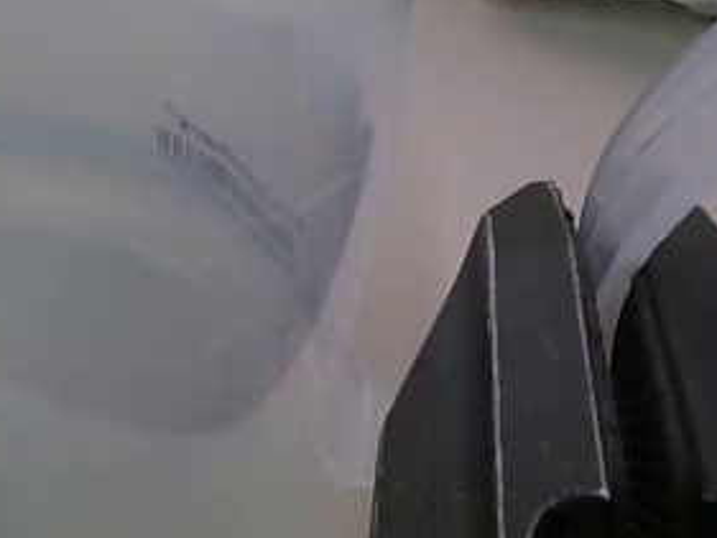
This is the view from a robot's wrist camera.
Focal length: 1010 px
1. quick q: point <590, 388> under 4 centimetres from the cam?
No.
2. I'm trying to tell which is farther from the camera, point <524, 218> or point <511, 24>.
point <511, 24>
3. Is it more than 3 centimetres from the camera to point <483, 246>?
Yes.
